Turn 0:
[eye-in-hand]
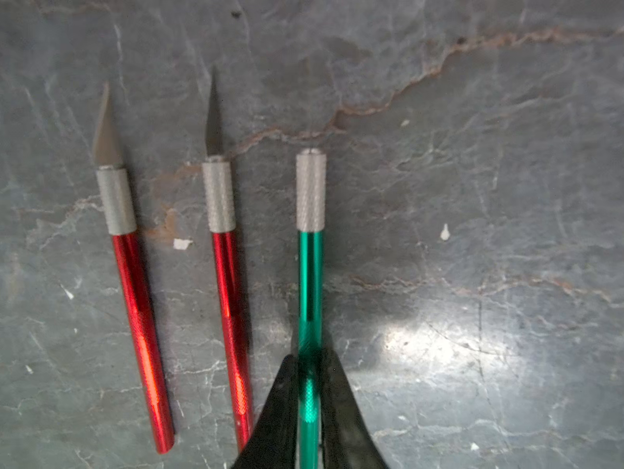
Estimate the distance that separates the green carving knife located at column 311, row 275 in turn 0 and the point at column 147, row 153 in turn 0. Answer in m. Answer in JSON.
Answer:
{"value_m": 0.064}
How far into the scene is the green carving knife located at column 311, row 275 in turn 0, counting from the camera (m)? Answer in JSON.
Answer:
{"value_m": 0.082}
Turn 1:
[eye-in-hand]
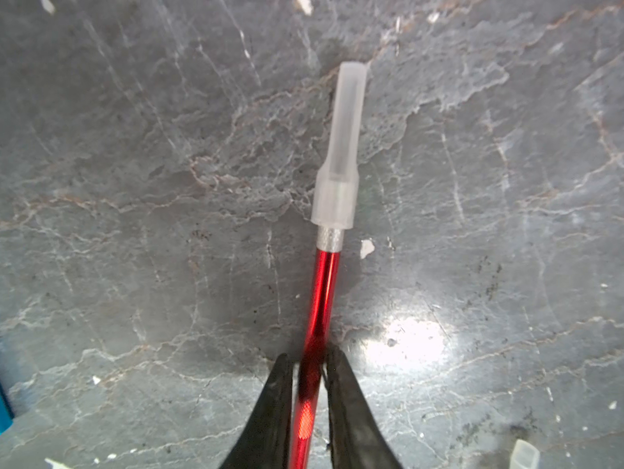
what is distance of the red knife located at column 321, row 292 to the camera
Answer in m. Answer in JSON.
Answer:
{"value_m": 0.088}
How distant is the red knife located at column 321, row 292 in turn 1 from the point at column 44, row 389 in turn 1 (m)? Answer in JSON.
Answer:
{"value_m": 0.113}
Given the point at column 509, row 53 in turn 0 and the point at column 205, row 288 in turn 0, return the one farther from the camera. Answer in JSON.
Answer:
{"value": "point at column 205, row 288 in turn 0"}
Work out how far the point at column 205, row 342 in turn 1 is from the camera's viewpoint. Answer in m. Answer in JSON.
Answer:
{"value_m": 0.096}
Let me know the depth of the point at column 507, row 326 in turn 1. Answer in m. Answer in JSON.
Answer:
{"value_m": 0.094}
